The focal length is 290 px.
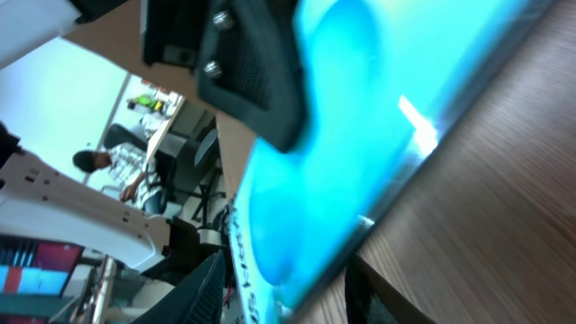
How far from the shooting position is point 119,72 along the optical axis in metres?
2.19

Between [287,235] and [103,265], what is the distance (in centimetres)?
178.9

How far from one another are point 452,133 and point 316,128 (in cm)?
25.8

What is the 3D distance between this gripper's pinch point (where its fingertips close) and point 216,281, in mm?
22

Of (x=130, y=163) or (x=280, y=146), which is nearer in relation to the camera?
(x=280, y=146)

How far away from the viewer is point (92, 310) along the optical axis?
1.35 metres

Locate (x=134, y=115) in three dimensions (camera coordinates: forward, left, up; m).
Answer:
(2.282, 1.183, 0.361)

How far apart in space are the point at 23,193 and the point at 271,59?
1.134 feet

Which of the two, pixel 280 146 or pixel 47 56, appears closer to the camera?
pixel 280 146

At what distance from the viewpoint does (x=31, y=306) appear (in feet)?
5.03

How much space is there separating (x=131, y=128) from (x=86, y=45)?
5.812 feet

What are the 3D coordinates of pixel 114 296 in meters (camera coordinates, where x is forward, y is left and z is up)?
(1.375, 0.810, -0.642)

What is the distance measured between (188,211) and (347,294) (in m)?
2.96

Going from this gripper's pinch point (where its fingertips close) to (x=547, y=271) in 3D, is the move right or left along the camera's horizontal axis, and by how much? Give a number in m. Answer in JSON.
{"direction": "right", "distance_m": 0.184}

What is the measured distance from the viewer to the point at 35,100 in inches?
84.85

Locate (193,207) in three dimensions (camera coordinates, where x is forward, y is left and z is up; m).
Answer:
(2.825, 0.883, -0.444)

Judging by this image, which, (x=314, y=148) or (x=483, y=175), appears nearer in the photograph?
(x=314, y=148)

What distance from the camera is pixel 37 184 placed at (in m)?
0.32

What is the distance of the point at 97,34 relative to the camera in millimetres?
707

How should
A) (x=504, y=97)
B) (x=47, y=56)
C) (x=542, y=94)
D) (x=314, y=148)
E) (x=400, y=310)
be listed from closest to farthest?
(x=400, y=310), (x=314, y=148), (x=542, y=94), (x=504, y=97), (x=47, y=56)

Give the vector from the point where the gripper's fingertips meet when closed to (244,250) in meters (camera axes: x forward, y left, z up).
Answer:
(0.031, 0.017, -0.004)

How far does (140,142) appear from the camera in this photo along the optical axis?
2359 millimetres

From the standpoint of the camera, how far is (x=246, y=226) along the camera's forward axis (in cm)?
12.7

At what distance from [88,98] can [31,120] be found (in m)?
0.46

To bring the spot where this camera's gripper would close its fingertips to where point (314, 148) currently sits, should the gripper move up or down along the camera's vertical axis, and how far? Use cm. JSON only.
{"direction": "up", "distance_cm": 3.9}

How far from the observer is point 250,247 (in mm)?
120

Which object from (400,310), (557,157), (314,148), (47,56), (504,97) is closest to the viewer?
(400,310)
